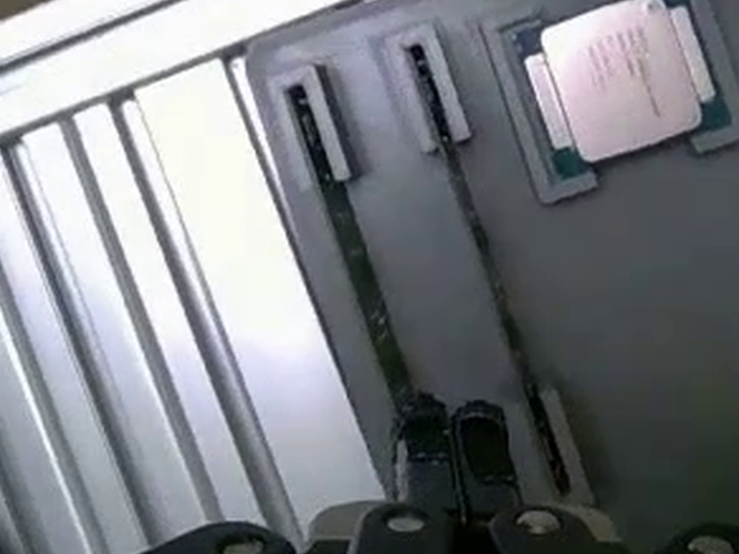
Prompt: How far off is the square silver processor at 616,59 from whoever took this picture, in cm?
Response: Looks like 29 cm.

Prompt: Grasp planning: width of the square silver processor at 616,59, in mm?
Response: Around 39 mm across.

